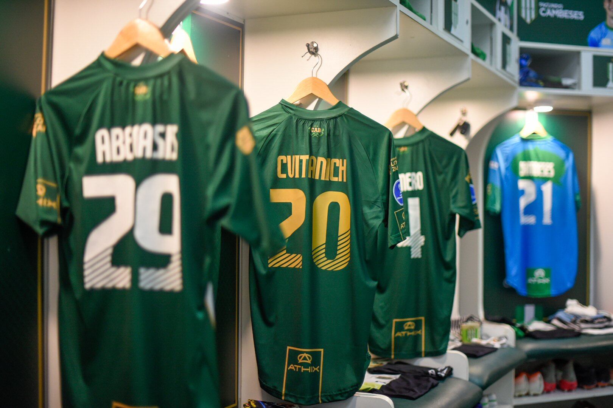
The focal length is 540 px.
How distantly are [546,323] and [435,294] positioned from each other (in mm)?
1814

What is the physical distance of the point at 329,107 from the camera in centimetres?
215

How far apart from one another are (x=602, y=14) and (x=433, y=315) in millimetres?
3161

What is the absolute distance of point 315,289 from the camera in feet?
6.21

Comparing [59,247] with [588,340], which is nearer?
[59,247]

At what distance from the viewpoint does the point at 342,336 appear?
190 cm

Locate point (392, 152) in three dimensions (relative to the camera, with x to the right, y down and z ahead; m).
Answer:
(0.32, -0.19, 1.99)

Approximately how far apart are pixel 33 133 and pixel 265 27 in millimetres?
1025

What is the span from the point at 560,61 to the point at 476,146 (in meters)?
0.99

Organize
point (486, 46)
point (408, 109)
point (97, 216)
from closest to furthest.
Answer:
point (97, 216)
point (408, 109)
point (486, 46)

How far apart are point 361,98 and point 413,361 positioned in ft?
4.51

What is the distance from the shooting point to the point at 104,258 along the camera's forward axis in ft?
4.21

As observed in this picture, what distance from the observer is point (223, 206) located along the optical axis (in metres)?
1.19

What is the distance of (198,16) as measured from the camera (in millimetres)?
1881

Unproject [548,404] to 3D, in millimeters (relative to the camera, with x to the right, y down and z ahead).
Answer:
(1877, 1552, 4180)

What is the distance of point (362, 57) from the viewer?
6.64 ft

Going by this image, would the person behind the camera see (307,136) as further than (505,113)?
No

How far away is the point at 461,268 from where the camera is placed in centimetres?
394

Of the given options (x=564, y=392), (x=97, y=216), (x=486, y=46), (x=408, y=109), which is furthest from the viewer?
(x=564, y=392)

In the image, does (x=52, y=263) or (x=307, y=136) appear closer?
(x=52, y=263)

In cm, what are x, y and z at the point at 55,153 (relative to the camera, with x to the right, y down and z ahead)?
(-61, -12, 131)

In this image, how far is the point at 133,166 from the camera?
1254 millimetres

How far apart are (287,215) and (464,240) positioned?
7.65ft
